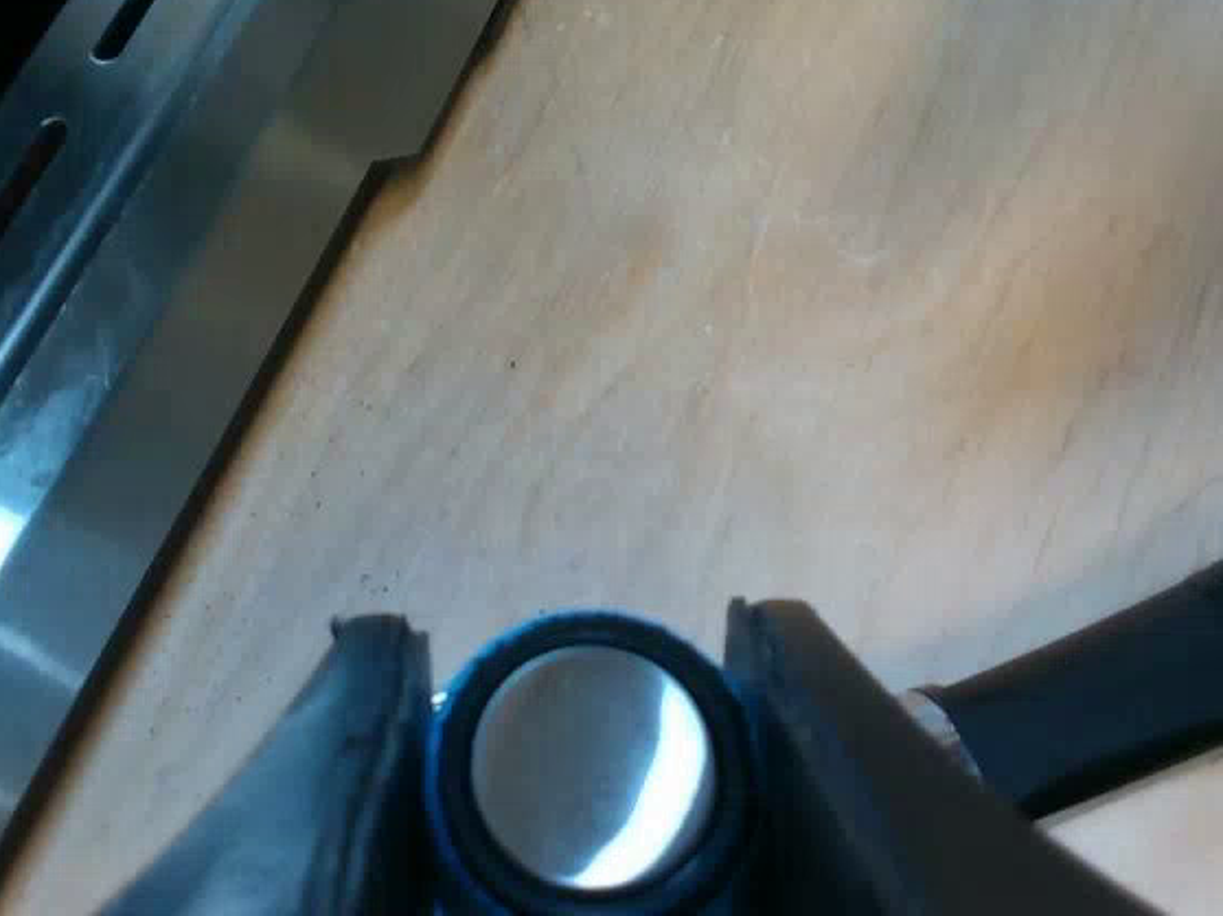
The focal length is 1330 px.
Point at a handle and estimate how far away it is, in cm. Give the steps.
Location: (1103, 708)
Opposite edges: (1076, 631), (1140, 776)
Span in the image = √((1140 − 1076)² + (776 − 631)²) = 158 px
Physical span ≈ 2.3 cm
Depth = focal length × physical span / span in the image = 1330 × 2.3 / 158 = 19.4 cm
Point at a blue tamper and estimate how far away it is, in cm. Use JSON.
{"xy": [588, 763], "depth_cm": 9.9}
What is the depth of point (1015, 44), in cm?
26.3
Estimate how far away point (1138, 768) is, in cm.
17.8
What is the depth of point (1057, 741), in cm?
17.8
